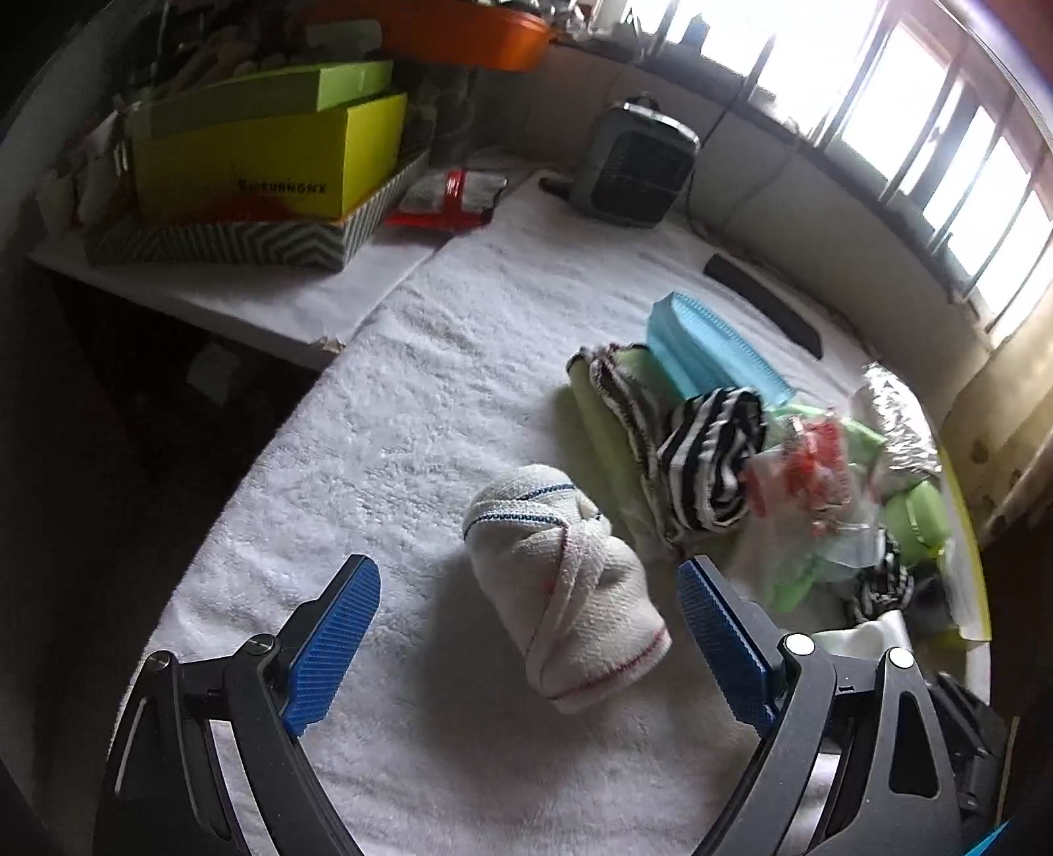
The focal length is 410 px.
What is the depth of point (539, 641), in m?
0.105
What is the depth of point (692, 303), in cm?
16.6
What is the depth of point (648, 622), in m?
0.110
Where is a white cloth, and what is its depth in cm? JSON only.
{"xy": [565, 583], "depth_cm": 10.5}
